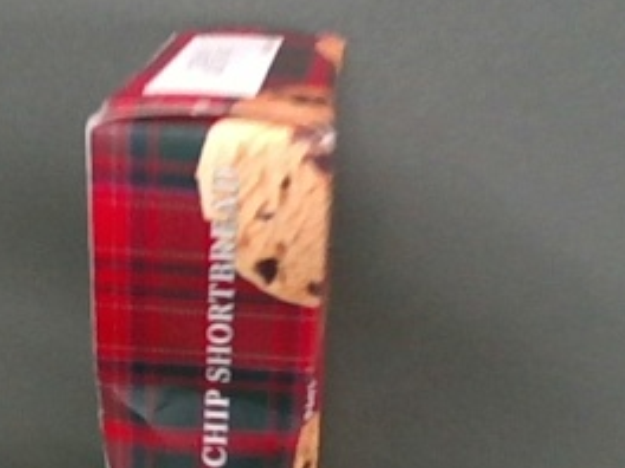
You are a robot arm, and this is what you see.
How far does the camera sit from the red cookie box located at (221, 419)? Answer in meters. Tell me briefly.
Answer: 0.164 m, roughly.
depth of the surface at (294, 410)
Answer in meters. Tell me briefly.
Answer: That's 0.170 m.
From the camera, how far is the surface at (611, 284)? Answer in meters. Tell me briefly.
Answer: Somewhere near 0.271 m.
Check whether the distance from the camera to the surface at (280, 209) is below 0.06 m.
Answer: No
